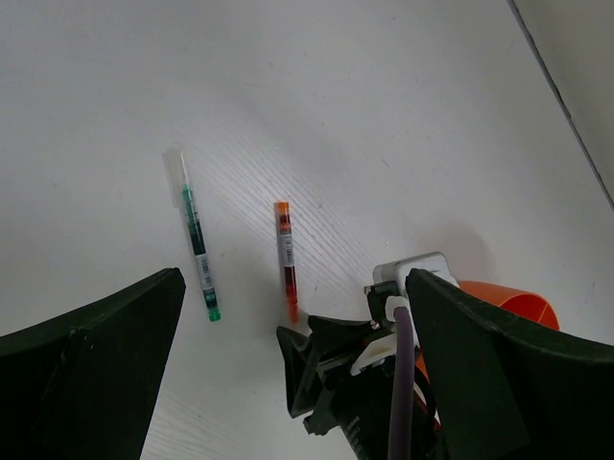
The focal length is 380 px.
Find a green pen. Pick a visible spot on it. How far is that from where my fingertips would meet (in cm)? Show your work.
Where the fingertips would meet: at (294, 276), depth ≈ 14.9 cm
Green pen: at (176, 162), depth ≈ 29.4 cm
Forward = object depth - fingertip depth = 29.4 - 14.9 = 14.5 cm
Right of the fingertips ≈ -9.9 cm
Down from the fingertips ≈ -7.4 cm
Total distance = √(forward² + right² + down²) = √(14.5² + (-9.9)² + (-7.4)²) = 19.1 cm
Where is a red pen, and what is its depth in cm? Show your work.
Position in the image: (282, 206)
Opposite edges: (282, 201), (293, 323)
Span in pixels = √((293 - 282)² + (323 - 201)²) = 122 px
True span ≈ 11.4 cm
Depth = focal length × true span / span in pixels = 380 × 11.4 / 122 = 35.5 cm
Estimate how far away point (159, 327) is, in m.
0.127
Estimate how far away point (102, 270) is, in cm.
27.7
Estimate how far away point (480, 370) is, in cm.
8.8
